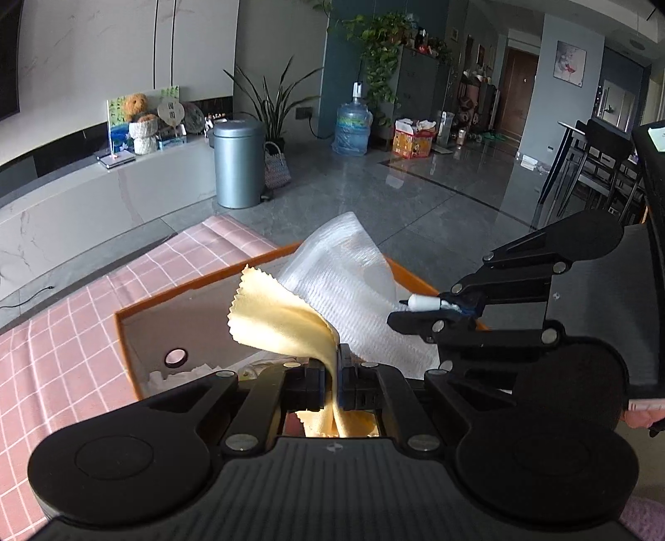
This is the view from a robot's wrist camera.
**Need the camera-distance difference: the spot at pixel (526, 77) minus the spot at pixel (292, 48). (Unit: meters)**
2.08

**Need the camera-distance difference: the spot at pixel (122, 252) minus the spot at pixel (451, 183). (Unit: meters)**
-1.02

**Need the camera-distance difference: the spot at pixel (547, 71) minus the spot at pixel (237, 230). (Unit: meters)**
2.01

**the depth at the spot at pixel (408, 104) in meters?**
2.34

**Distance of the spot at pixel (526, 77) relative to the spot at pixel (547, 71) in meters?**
1.63

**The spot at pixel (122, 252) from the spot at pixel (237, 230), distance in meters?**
0.93

